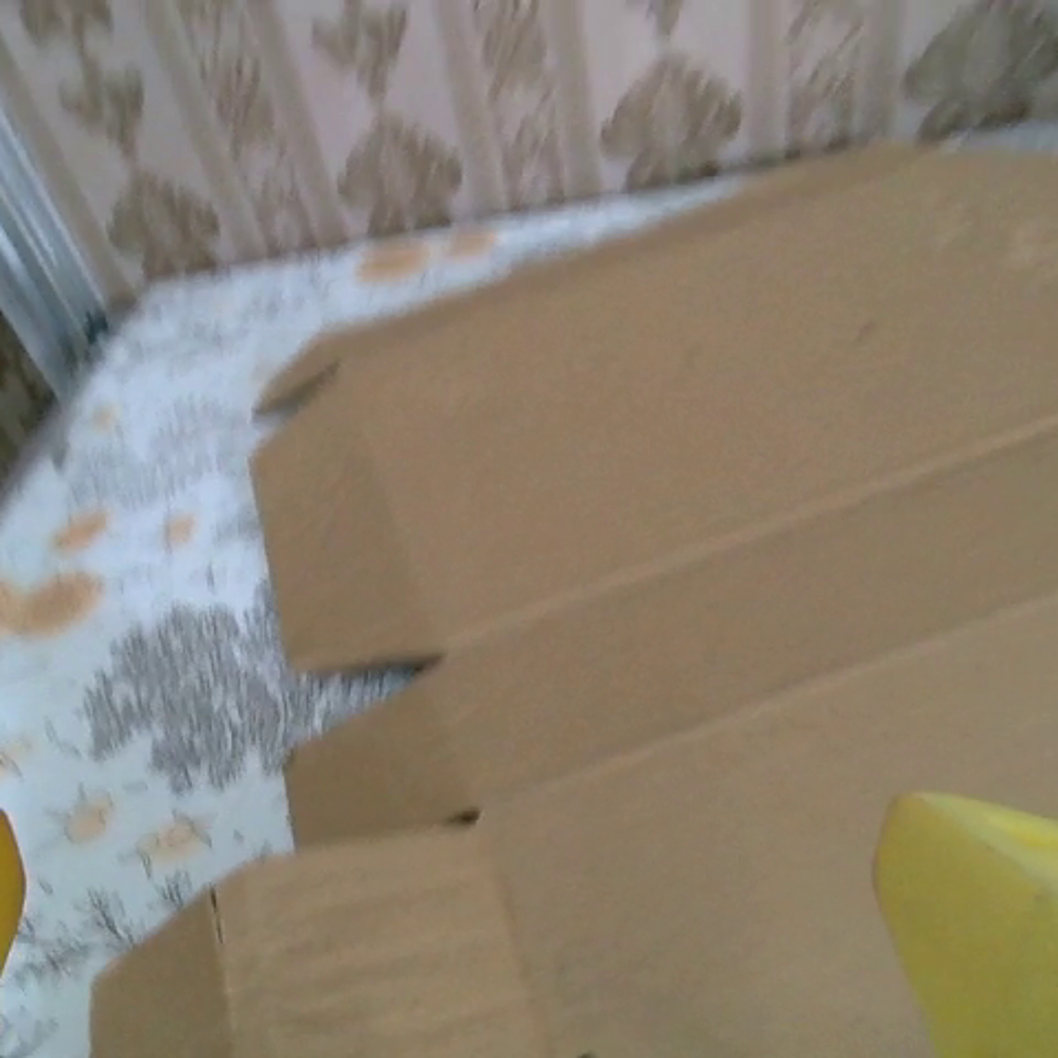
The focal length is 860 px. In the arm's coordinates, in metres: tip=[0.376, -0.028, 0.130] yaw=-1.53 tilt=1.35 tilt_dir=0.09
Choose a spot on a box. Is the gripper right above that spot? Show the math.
Box: at (799, 567)
Going straight down, the gripper lands: below the picture
Error right in the picture: about 0.079 m
Error up in the picture: about 0.124 m
Picture right, in the arm's axes = (cos(yaw), sin(yaw)) = (cos(-1.53), sin(-1.53)) = (0.041, -0.999)
Picture up, in the arm's axes = (-sin(yaw), cos(yaw)) = (0.999, 0.041)
Move = error right * picture right + error up * picture up = 0.079 * (0.041, -0.999) + 0.124 * (0.999, 0.041) = (0.127, -0.074) m
New position = tip + move = (0.376, -0.028) + (0.127, -0.074) = (0.503, -0.102) m
Distance to move = sqrt(0.127^2 + (-0.074)^2) = 0.147 m
Lined up (within 0.02 m)? 0.147 >= 0.02, so no
